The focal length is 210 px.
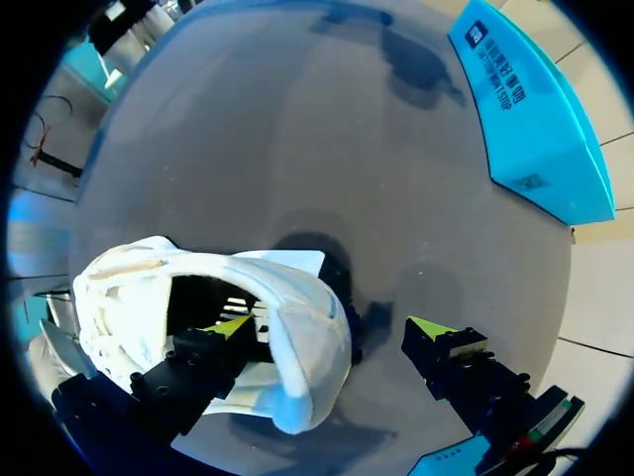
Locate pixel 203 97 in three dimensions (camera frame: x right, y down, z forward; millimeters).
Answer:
(-149, -171, 164)

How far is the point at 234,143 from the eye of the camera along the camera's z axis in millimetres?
166

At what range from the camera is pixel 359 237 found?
17.1 centimetres

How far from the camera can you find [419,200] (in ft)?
0.581

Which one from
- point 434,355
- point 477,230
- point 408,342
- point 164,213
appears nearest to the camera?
point 434,355

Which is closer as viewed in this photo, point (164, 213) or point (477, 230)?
point (164, 213)

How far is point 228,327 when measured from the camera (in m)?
0.084

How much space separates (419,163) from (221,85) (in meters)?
0.240

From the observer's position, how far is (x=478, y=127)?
190mm

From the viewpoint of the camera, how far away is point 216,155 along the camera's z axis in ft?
0.537

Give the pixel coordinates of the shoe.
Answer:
(130, 288)

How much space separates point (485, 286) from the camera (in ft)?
0.595

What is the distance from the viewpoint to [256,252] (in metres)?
0.160

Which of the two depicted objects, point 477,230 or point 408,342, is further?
point 477,230

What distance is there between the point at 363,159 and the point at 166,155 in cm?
20.8

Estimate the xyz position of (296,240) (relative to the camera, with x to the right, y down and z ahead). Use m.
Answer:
(-0.028, -0.003, 0.167)

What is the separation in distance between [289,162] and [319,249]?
80 mm

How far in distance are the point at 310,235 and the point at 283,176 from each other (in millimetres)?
56
